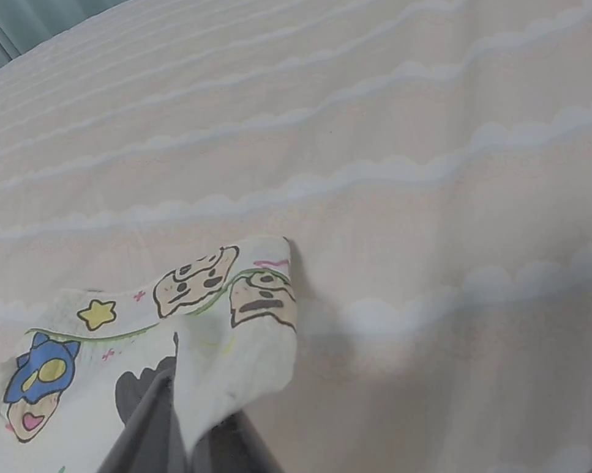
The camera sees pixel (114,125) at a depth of 271 mm.
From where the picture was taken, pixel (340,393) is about 127 mm away.
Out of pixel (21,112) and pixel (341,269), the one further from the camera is pixel (21,112).
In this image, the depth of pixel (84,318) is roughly 146 mm.
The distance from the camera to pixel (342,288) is 149 mm.
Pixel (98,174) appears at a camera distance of 230 mm.
